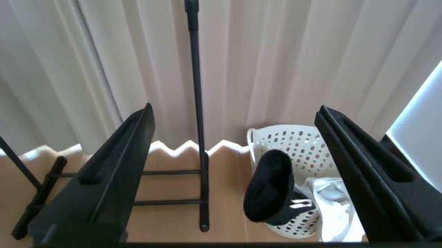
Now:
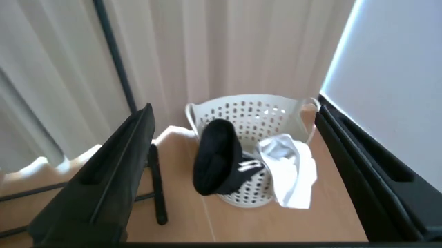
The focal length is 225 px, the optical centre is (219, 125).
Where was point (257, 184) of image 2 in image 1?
[303, 220]
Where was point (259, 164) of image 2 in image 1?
[310, 204]
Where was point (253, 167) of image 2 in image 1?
[304, 206]
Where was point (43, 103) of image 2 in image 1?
[125, 103]
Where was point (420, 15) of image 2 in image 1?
out of view
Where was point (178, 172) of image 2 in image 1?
[225, 185]
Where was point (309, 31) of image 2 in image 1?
[384, 70]
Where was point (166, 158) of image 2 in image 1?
[216, 168]
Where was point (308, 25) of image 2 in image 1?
[384, 64]
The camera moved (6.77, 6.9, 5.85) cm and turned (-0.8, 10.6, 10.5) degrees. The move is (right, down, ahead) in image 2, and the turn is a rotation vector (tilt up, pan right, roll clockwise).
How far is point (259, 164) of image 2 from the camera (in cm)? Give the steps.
Same point in image 1: (310, 204)
Lens distortion: small
With the camera's turn undone = (310, 204) rotated by (0.8, -10.6, -10.5) degrees = (276, 183)
Parallax in y = 183 - 164 = 19 px
Pixels from centre = 183 - 125 = 58 px
Depth = (focal length × move down - pixels from centre × move ahead) / parallax = (225 × 6.9 - 58 × 5.85) / 19 = (1552.5 - 339.3) / 19 = 1213.2 / 19 = 63.9 cm
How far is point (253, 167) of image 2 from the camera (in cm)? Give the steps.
Same point in image 1: (304, 206)
Lens distortion: small
With the camera's turn undone = (304, 206) rotated by (0.8, -10.6, -10.5) degrees = (271, 186)
Parallax in y = 186 - 167 = 19 px
Pixels from centre = 186 - 125 = 61 px
Depth = (focal length × move down - pixels from centre × move ahead) / parallax = (225 × 6.9 - 61 × 5.85) / 19 = (1552.5 - 356.85) / 19 = 1195.65 / 19 = 62.9 cm
